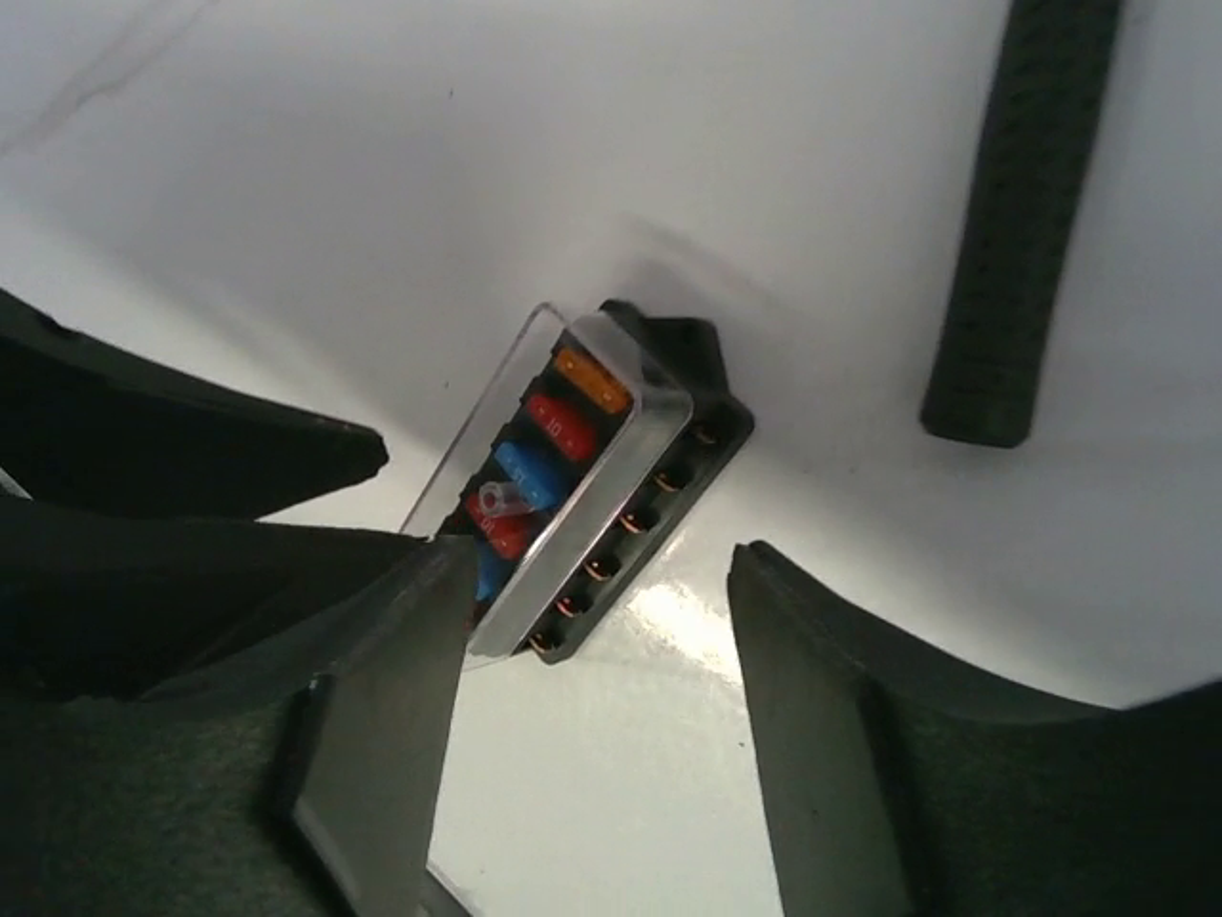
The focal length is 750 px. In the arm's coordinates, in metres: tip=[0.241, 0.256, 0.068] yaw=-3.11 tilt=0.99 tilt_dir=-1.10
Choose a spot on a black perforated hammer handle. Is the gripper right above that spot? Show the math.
Black perforated hammer handle: pixel (1041, 115)
Where the gripper would land: (706, 530)
Gap right in the image ~ 0.077 m
Gap up in the image ~ 0.081 m
Image right, in the arm's axes = (cos(yaw), sin(yaw)) = (cos(-3.11), sin(-3.11)) = (-1.000, -0.032)
Image up, in the arm's axes = (-sin(yaw), cos(yaw)) = (0.032, -1.000)
Move = gap right * image right + gap up * image up = 0.077 * (-1.000, -0.032) + 0.081 * (0.032, -1.000) = (-0.074, -0.083) m
Target = tip + move = (0.241, 0.256) + (-0.074, -0.083) = (0.167, 0.173) m
Distance to move = sqrt((-0.074)**2 + (-0.083)**2) = 0.111 m
Lined up (within 0.02 m)? 0.111 >= 0.02, so no
